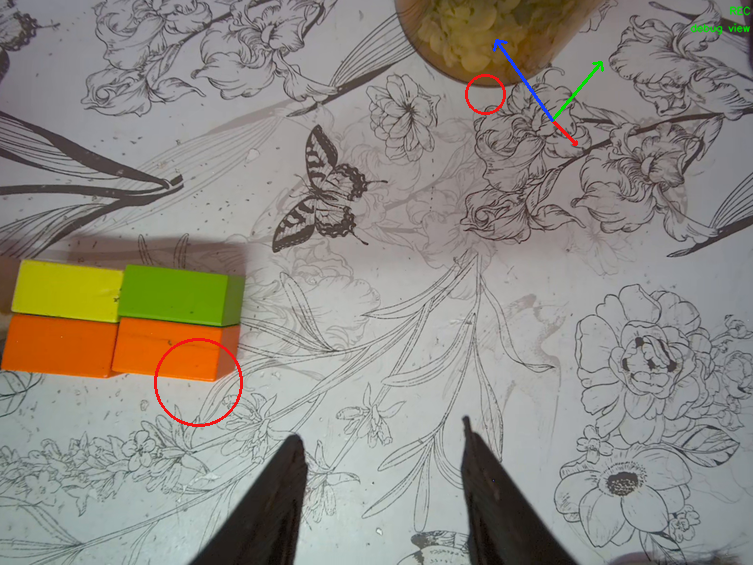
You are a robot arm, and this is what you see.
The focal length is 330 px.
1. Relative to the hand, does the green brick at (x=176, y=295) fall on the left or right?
Left.
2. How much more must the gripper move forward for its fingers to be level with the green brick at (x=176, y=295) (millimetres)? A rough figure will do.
105 mm.
